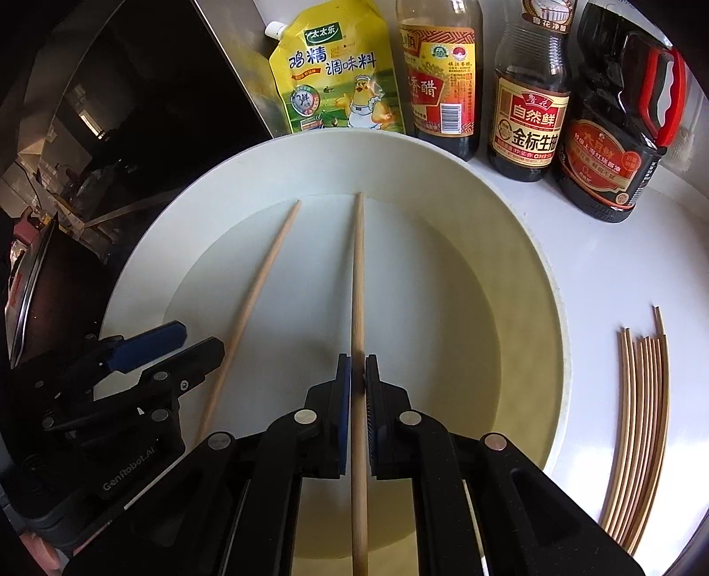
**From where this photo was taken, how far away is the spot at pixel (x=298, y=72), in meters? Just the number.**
0.198

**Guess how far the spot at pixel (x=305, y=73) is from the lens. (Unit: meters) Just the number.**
0.199

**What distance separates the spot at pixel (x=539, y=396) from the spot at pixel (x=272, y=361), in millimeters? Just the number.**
147

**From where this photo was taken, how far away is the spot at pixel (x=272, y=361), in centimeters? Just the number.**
16.3

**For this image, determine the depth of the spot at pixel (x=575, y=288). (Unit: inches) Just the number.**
6.1

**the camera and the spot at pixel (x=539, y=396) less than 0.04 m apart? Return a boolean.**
false

